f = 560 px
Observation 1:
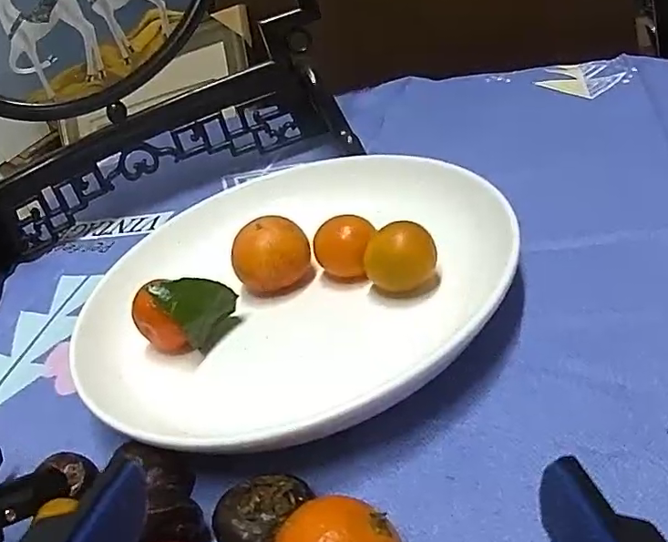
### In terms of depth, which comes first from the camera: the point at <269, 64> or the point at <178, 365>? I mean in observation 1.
The point at <178, 365>.

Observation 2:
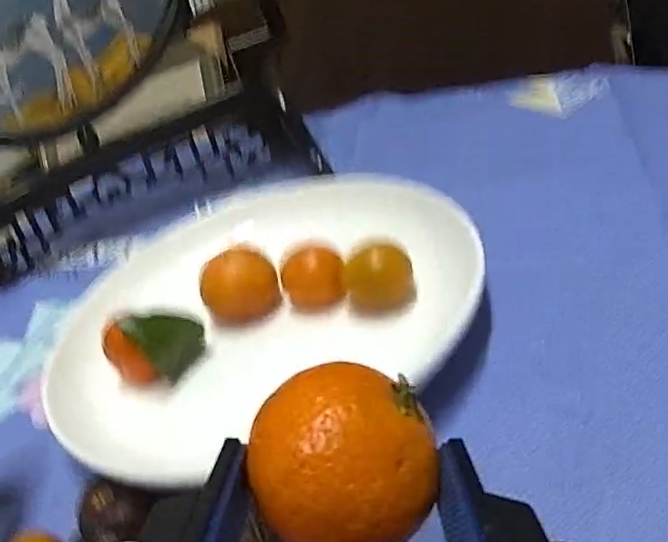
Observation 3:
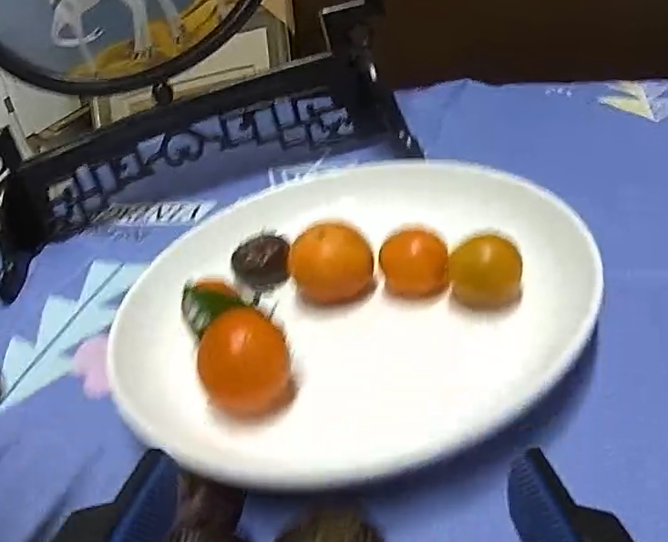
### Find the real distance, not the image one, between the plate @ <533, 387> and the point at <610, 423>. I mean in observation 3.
5.2 cm.

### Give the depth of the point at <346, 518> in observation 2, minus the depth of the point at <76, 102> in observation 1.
-35.3 cm.

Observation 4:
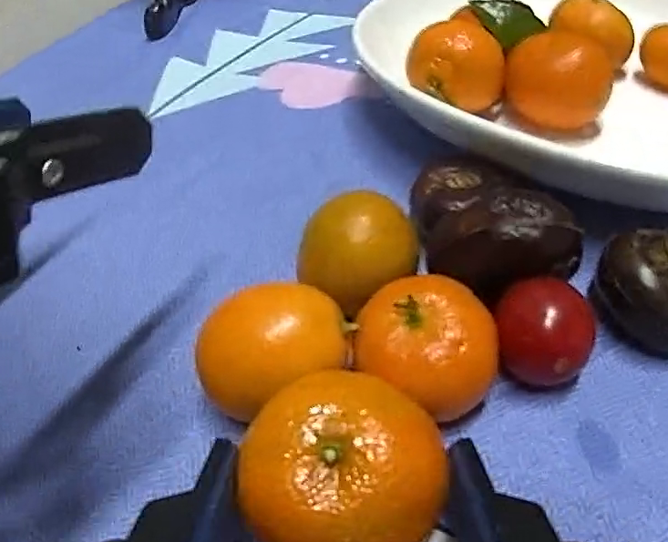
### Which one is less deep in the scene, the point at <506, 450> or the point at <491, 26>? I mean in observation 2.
The point at <506, 450>.

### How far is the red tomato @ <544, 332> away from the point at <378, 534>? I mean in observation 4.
6.7 cm.

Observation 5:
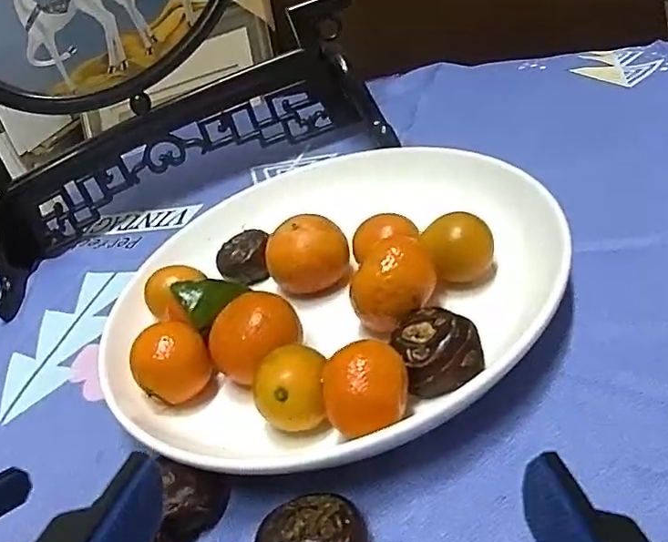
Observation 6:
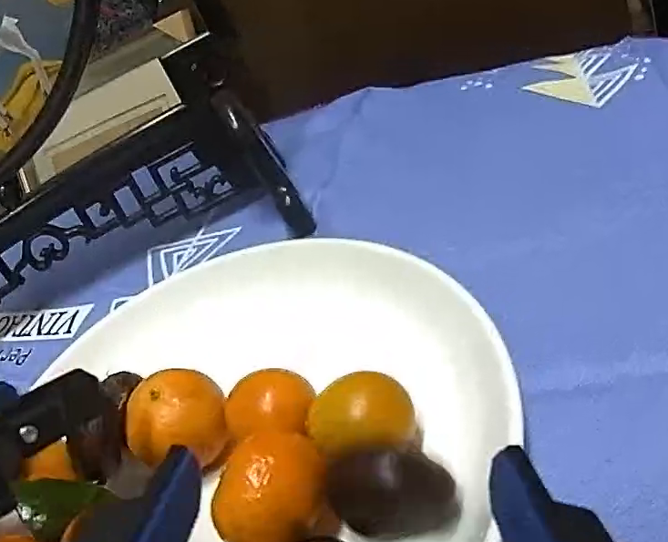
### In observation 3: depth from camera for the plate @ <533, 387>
18.8 cm.

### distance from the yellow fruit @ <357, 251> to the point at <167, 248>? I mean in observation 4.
9.0 cm.

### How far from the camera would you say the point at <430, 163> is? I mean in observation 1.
35.4 cm.

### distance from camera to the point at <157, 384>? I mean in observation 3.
26.8 cm.

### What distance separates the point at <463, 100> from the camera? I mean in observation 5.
49.6 cm.

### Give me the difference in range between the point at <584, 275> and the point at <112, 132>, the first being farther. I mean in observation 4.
4.4 cm.

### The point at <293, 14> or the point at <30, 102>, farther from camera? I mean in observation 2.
The point at <293, 14>.

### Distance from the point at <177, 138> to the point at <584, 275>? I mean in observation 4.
20.1 cm.

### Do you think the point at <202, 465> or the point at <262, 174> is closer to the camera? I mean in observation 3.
The point at <202, 465>.

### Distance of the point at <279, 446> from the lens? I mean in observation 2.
10.7 cm.

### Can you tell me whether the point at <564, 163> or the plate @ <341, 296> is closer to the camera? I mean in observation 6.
The plate @ <341, 296>.

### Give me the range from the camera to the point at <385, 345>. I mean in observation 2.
27.7 cm.

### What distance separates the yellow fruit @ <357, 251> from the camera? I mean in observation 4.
15.2 cm.

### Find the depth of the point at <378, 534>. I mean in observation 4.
9.8 cm.

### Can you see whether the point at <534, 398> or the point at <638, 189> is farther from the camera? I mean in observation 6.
The point at <638, 189>.

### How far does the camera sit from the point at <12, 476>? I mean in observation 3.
26.0 cm.

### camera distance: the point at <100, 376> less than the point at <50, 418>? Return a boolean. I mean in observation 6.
False

